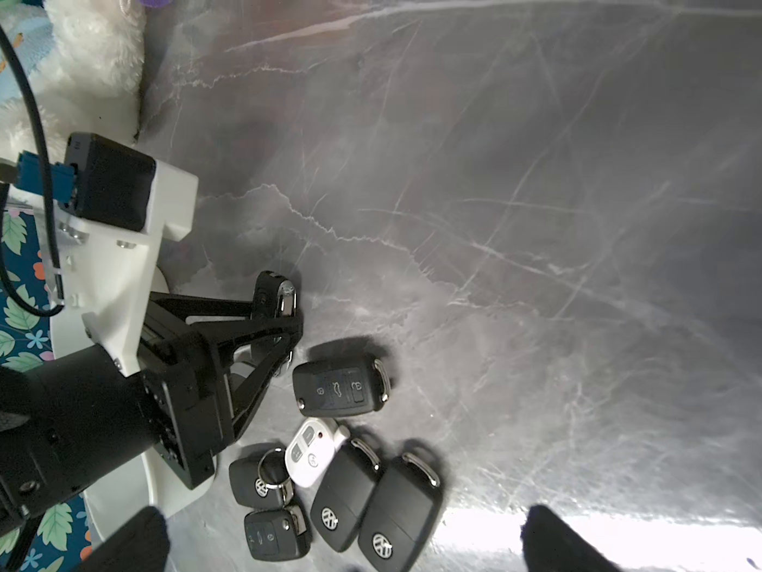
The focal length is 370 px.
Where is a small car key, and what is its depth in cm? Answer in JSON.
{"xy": [337, 386], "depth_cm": 21.3}
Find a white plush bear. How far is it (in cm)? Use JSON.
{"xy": [76, 42], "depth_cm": 26.2}
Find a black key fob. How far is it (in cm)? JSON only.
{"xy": [399, 520], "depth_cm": 19.4}
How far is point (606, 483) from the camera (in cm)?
14.9
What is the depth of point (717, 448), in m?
0.128
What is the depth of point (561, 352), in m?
0.155
